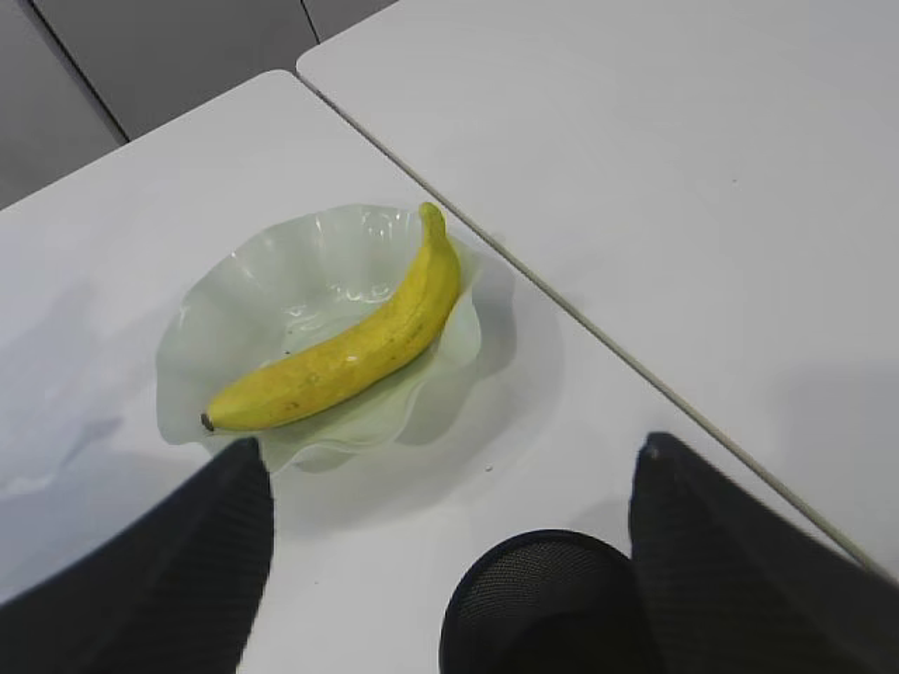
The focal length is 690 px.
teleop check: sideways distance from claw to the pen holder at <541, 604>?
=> 4.6 centimeters to the right.
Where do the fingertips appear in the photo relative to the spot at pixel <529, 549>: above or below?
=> Above.
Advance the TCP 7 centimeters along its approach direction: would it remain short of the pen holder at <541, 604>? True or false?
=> True.
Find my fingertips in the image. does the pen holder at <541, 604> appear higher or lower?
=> Lower.
